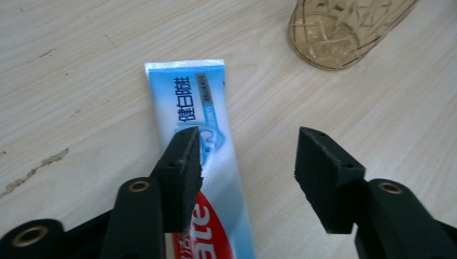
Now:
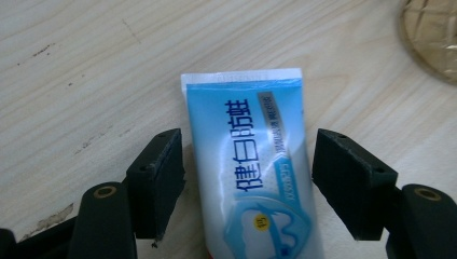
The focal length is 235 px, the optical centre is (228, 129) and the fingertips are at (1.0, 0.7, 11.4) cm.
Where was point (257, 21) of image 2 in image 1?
[196, 34]
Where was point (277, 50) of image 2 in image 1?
[210, 50]
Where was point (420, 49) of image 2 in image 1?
[300, 48]
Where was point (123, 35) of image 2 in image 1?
[105, 43]
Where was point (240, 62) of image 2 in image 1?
[185, 58]
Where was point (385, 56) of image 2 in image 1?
[280, 53]
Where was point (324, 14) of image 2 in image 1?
[241, 30]
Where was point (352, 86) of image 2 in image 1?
[259, 71]
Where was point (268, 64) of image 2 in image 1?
[203, 58]
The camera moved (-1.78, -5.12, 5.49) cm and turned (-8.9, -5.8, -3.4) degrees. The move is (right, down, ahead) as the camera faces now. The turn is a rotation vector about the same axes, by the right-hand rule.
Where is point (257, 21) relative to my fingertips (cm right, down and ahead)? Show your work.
In image 1: (196, 34)
Lens distortion: small
With the camera's turn undone = (196, 34) rotated by (8.9, 5.8, 3.4) degrees = (226, -12)
Parallax in y = -12 − 21 = -33 px
Pixels from centre = -12 − 129 = -141 px
Depth = (focal length × move down − pixels from centre × move ahead) ÷ parallax = (235 × (-5.12) − (-141) × 5.49) ÷ (-33) = (-1203.2 − (-774.09)) ÷ (-33) = -429.11 ÷ (-33) = 13.0 cm
Right of the camera = (x − centre x) × depth ÷ focal length = (257 − 228) × 13.0 ÷ 235 = 1.6 cm
Down from the camera = (y − centre y) × depth ÷ focal length = (21 − 129) × 13.0 ÷ 235 = -6.0 cm
Offset = (right, down, depth) − fingertips = (1.6, -6.0, 13.0) − (1.0, 0.7, 11.4) = (0.6, -6.7, 1.6) cm
Would closing now pinch that exact spot? no
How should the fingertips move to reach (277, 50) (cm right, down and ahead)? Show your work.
In image 1: (210, 50)
Lens distortion: small
With the camera's turn undone = (210, 50) rotated by (8.9, 5.8, 3.4) degrees = (240, 7)
Parallax in y = 7 − 50 = -43 px
Pixels from centre = 7 − 129 = -122 px
Depth = (focal length × move down − pixels from centre × move ahead) ÷ parallax = (235 × (-5.12) − (-122) × 5.49) ÷ (-43) = (-1203.2 − (-669.78)) ÷ (-43) = -533.42 ÷ (-43) = 12.4 cm
Right of the camera = (x − centre x) × depth ÷ focal length = (277 − 228) × 12.4 ÷ 235 = 2.6 cm
Down from the camera = (y − centre y) × depth ÷ focal length = (50 − 129) × 12.4 ÷ 235 = -4.2 cm
Offset = (right, down, depth) − fingertips = (2.6, -4.2, 12.4) − (1.0, 0.7, 11.4) = (1.6, -4.9, 1.0) cm
Would closing now pinch that exact spot? no
